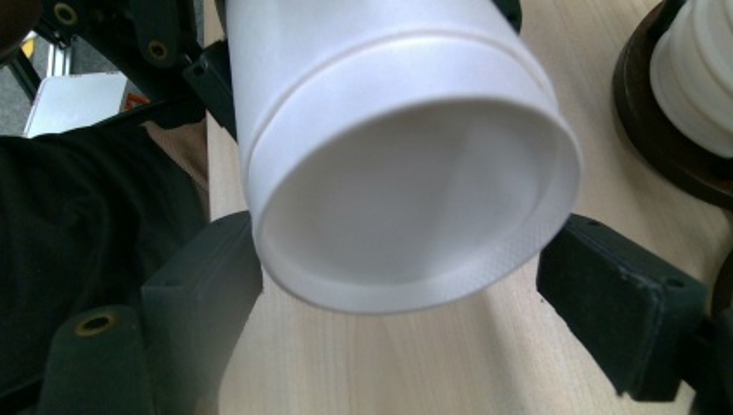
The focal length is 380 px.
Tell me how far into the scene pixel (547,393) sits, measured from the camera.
Somewhere near 0.142 metres.

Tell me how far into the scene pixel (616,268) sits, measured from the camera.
Somewhere near 0.069 metres.

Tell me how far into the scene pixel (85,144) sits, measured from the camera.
Somewhere near 0.272 metres.

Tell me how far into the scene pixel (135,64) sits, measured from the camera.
Somewhere near 0.371 metres.

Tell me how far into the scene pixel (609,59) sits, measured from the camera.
Somewhere near 0.174 metres.

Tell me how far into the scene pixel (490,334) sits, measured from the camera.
Somewhere near 0.151 metres.

